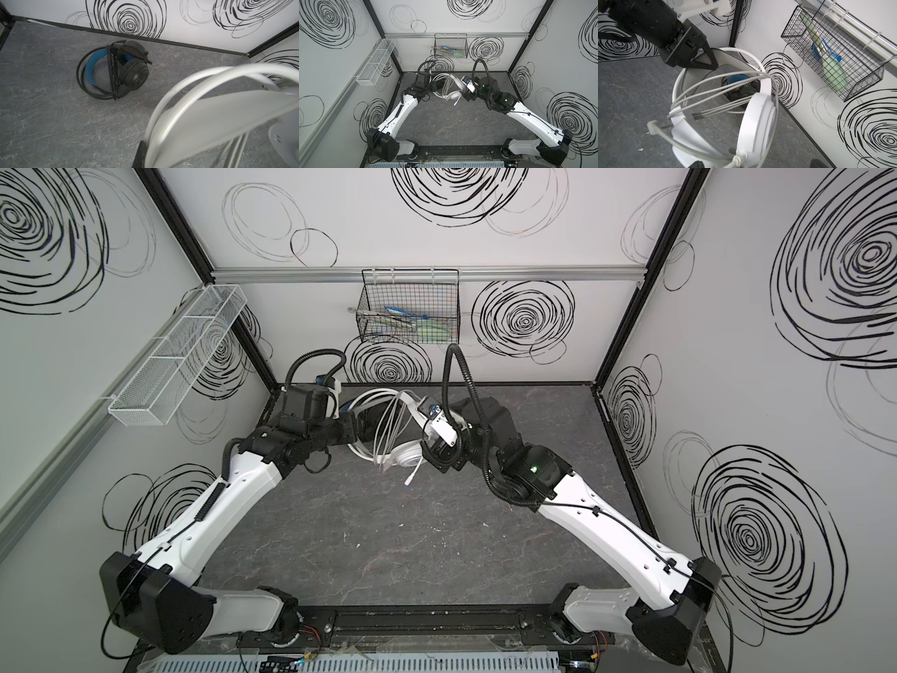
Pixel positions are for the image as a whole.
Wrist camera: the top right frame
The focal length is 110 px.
[request] As viewed from the wrist camera, by how much is the ear cup near [755, 126] above or below the gripper's line? Report lengths in m.
[reply] 0.008 m up
[request] How far to go forward till I'm level with the ear cup near [755, 126]?
(A) 0.058 m
(B) 0.023 m
(C) 0.037 m
(D) 0.092 m
[reply] (C) 0.037 m
